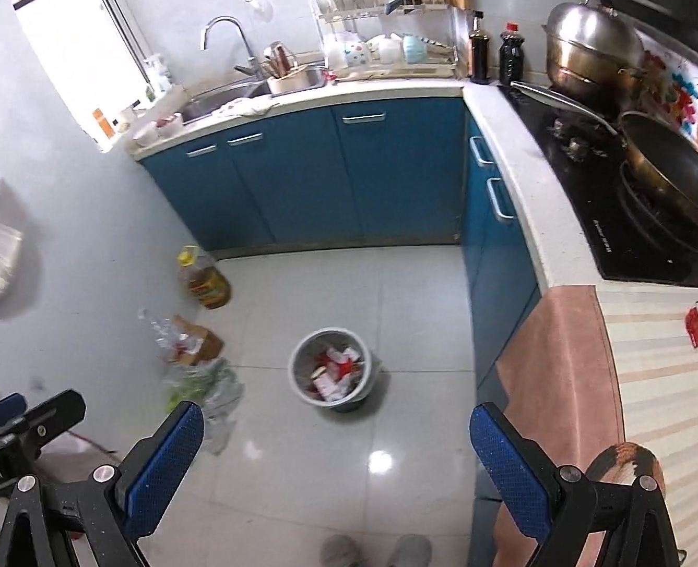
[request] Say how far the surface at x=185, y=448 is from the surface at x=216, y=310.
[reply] 149 centimetres.
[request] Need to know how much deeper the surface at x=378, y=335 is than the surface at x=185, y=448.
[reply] 112 centimetres.
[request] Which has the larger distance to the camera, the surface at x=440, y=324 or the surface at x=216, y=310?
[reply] The surface at x=216, y=310.
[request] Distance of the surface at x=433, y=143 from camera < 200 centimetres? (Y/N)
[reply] Y.
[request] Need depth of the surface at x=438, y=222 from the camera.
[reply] 126 centimetres.
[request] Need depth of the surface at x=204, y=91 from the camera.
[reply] 130 centimetres.
